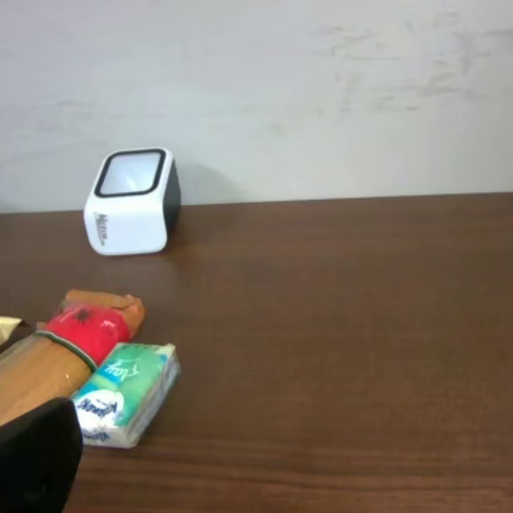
The longest measurement of the teal packet at column 118, row 399 is around 0.08 metres.
The width across the teal packet at column 118, row 399 works out to 0.05 metres.
Measured from the camera, the teal packet at column 118, row 399 is 0.30 metres away.
